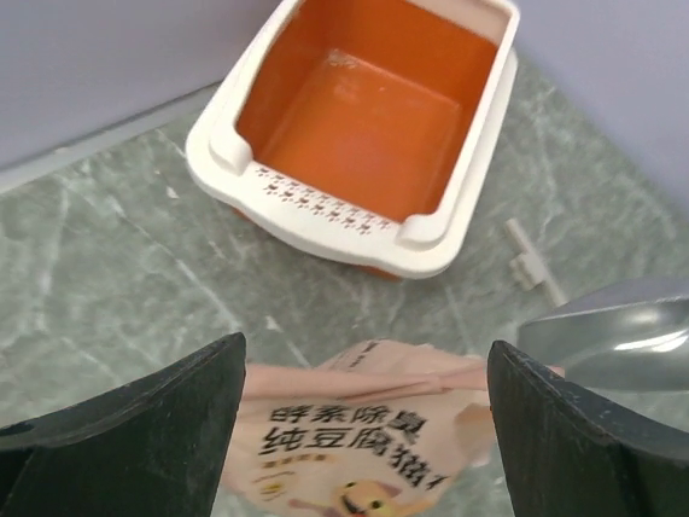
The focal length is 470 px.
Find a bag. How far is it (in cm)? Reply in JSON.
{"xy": [357, 440], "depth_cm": 32.8}
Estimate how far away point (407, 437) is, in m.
0.316
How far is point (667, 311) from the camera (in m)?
0.270
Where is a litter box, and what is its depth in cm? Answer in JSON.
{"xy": [346, 133], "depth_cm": 62.7}
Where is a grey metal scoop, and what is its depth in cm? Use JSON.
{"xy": [644, 335], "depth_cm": 28.1}
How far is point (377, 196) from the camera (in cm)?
59.8
